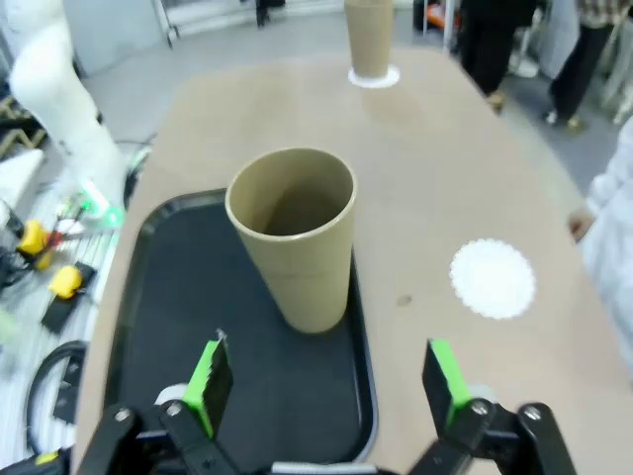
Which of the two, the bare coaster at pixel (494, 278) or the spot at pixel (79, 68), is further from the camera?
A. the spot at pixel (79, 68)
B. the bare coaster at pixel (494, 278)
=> A.
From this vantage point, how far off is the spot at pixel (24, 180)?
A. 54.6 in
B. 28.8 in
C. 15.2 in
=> B.
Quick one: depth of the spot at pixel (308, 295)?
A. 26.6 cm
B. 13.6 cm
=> A.
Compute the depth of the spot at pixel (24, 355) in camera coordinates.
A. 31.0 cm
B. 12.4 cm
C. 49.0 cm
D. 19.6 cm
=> C.
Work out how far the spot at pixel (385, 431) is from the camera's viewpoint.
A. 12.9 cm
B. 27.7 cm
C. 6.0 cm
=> B.
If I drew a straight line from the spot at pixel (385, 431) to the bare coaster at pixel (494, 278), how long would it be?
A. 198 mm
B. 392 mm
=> A.
